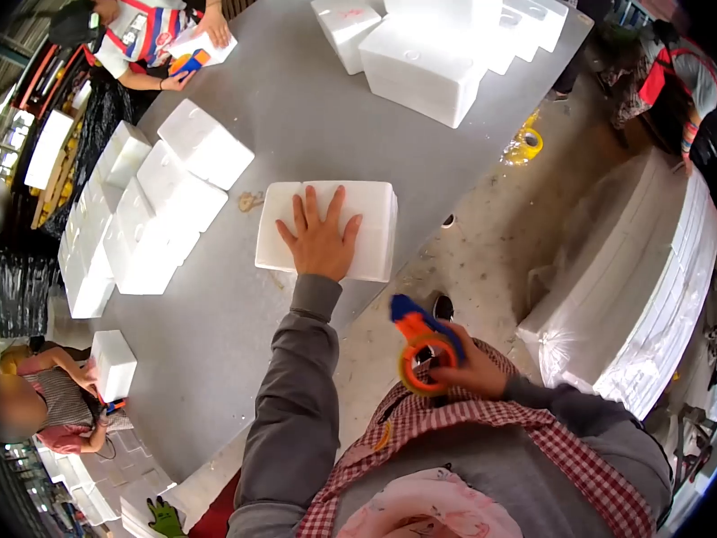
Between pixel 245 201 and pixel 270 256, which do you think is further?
pixel 245 201

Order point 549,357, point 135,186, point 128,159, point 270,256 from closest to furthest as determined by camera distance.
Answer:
point 270,256
point 135,186
point 128,159
point 549,357

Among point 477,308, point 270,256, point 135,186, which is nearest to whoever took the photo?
point 270,256

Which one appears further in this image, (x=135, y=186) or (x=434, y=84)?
(x=135, y=186)

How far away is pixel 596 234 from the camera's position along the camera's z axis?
0.979 meters

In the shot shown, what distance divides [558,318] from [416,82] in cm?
104.1

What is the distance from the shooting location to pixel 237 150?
54.1 centimetres

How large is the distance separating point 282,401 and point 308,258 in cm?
20.2

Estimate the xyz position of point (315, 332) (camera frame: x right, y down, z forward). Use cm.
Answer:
(-5.4, 8.0, 34.1)

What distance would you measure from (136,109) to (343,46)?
1.645 m

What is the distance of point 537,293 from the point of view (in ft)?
3.496

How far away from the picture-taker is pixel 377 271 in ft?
1.316

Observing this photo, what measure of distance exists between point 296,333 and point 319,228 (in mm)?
158

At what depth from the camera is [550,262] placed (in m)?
1.050

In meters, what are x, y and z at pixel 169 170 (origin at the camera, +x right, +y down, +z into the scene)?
(-0.420, -0.221, 0.480)

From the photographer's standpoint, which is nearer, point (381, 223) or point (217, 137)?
point (381, 223)

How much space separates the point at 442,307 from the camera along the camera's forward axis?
1.232 meters

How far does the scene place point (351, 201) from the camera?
0.411m

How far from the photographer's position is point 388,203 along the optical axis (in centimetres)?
40.6

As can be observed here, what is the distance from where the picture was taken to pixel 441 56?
1.425 ft

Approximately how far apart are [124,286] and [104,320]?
488 mm

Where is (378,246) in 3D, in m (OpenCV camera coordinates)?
(0.028, -0.032, 0.397)

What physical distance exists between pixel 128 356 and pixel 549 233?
5.900ft
